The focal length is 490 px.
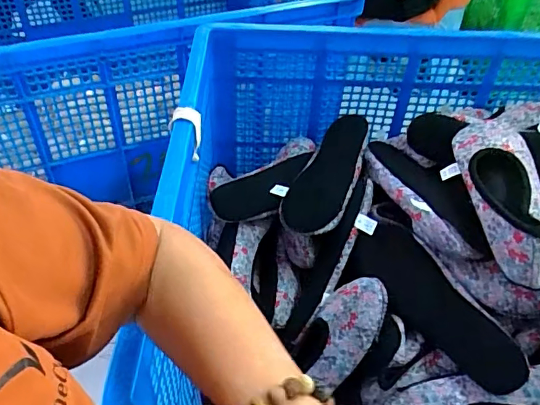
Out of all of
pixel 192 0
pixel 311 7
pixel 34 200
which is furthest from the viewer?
pixel 192 0

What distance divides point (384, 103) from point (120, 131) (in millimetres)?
499

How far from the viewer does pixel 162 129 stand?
950mm

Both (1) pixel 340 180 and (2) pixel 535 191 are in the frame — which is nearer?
(2) pixel 535 191

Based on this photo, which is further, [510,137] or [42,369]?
[510,137]

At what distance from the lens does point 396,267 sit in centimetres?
68.9

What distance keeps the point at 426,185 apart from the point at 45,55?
650 millimetres

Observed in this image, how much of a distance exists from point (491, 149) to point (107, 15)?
115.2cm

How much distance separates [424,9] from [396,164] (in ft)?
2.833

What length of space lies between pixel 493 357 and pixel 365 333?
155 mm

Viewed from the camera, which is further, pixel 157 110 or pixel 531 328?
pixel 157 110

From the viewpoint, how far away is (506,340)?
1.995ft

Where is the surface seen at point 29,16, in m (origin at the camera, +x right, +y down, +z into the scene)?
(-0.673, -0.519, 1.327)

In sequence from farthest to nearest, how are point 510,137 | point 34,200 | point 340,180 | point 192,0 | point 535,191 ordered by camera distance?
point 192,0 → point 340,180 → point 510,137 → point 535,191 → point 34,200

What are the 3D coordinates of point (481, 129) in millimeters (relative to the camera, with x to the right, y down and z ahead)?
(301, -104, 710)

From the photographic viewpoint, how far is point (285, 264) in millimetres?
808

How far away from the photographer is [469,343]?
63.3cm

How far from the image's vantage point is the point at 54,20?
1356mm

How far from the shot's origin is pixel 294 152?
0.879 metres

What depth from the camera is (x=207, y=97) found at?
2.771 ft

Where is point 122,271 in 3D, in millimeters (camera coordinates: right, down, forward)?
(-92, 43, 300)

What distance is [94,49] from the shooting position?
805 millimetres
